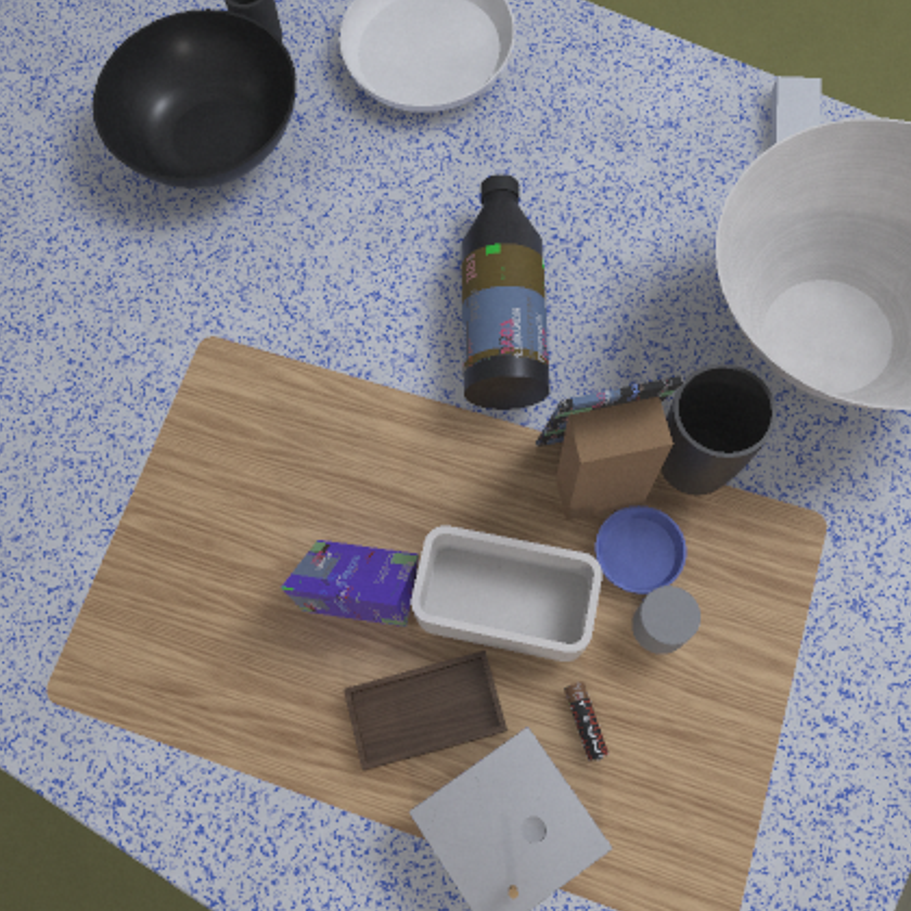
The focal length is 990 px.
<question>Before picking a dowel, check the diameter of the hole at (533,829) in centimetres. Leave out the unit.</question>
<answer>1.5</answer>
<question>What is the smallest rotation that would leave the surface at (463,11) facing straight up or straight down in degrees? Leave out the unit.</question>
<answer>1</answer>
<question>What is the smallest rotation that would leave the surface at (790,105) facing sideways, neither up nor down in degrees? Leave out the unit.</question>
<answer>90</answer>
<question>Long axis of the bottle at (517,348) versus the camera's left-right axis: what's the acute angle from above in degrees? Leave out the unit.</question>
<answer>89</answer>
